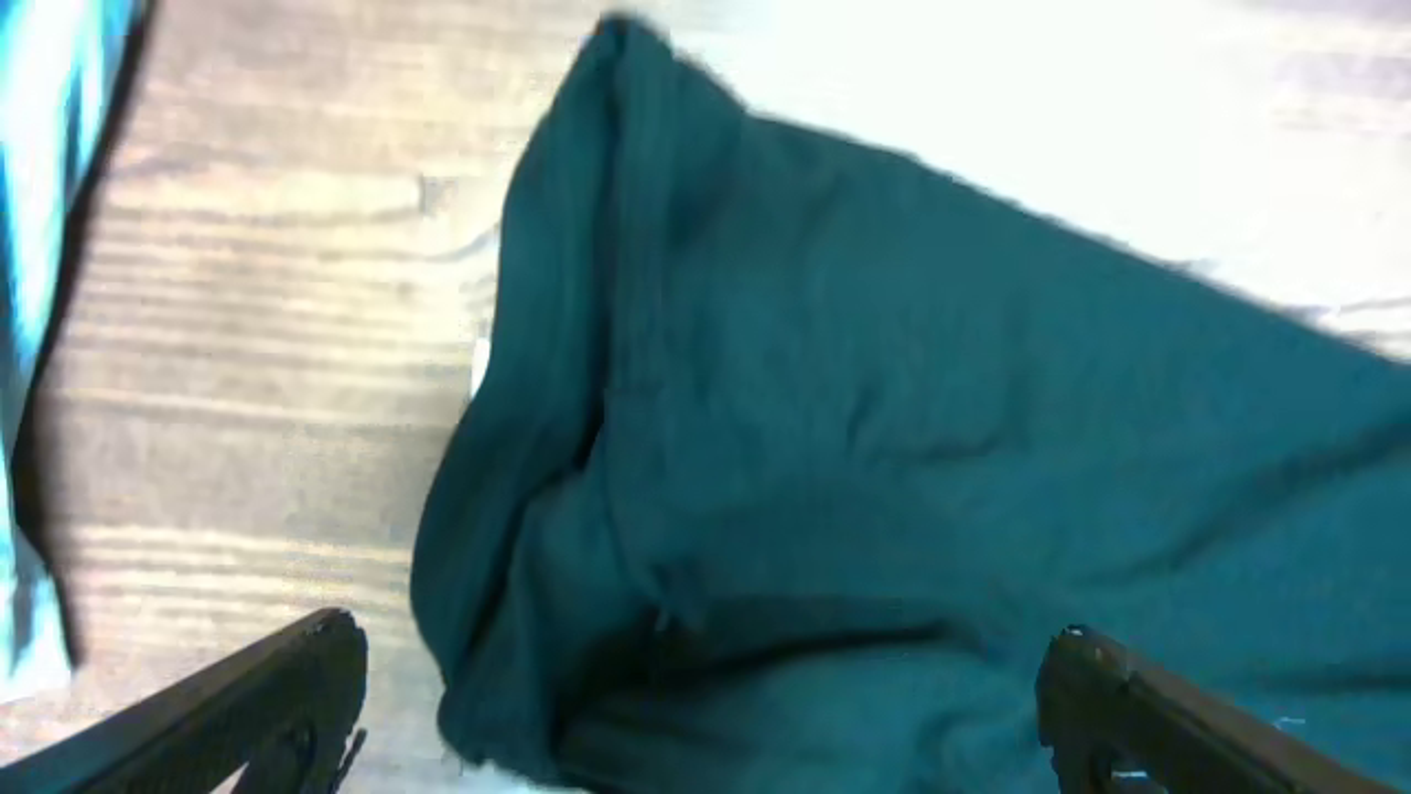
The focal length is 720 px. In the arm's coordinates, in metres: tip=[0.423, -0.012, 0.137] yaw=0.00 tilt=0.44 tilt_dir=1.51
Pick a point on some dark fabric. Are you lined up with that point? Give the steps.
Dark fabric: pixel (874, 433)
Going straight down, the gripper lands at: (694, 499)
Error right in the image ≈ 0.056 m
Error up in the image ≈ 0.021 m
Image right, in the arm's axes = (cos(yaw), sin(yaw)) = (cos(0.00), sin(0.00)) = (1.000, 0.000)
Image up, in the arm's axes = (-sin(yaw), cos(yaw)) = (0.000, 1.000)
Move = error right · image right + error up · image up = 0.056 · (1.000, 0.000) + 0.021 · (0.000, 1.000) = (0.056, 0.021) m
Goal = tip + move = (0.423, -0.012) + (0.056, 0.021) = (0.479, 0.009) m
Length of the move = √(0.056² + 0.021²) = 0.060 m
Lined up (within 0.02 m)? 0.060 ≥ 0.02, so no
